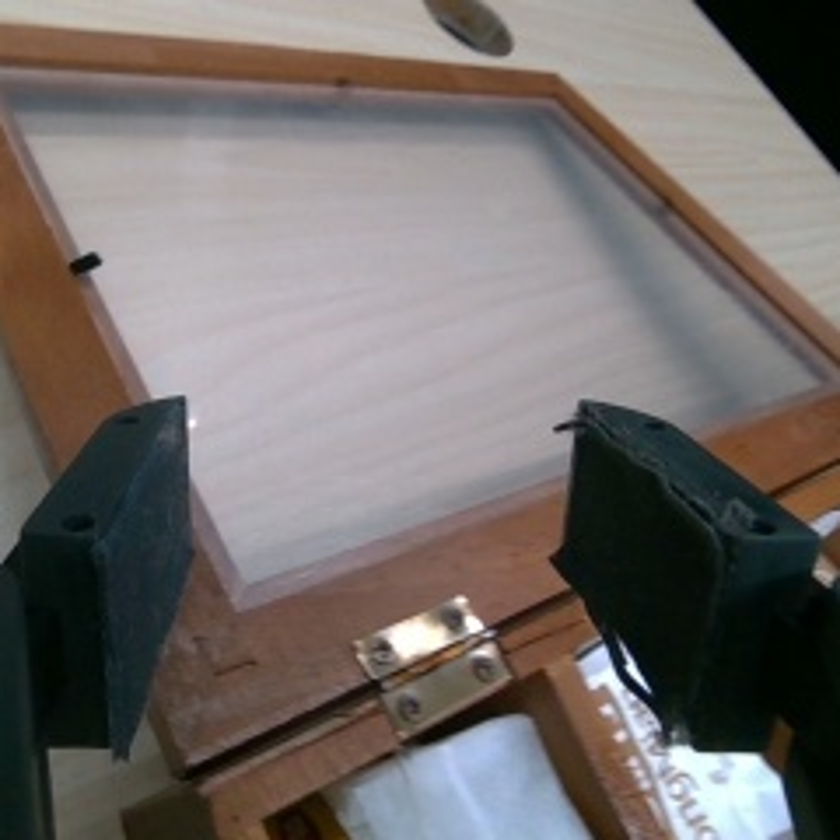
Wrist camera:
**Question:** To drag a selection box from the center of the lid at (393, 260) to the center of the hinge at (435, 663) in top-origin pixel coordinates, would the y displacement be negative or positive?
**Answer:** Positive

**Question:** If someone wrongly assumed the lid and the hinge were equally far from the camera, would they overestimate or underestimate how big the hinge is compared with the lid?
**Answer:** Overestimate

